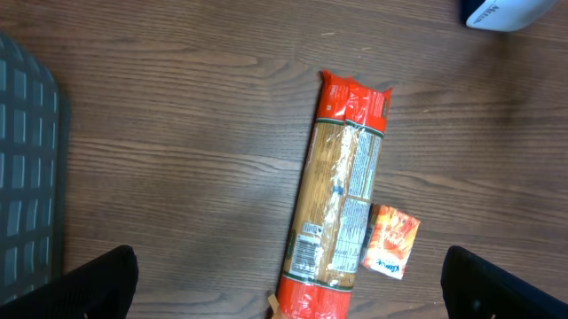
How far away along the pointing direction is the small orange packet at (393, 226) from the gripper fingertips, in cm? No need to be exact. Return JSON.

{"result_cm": 20}

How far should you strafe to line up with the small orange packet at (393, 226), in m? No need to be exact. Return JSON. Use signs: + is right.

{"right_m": 0.12}

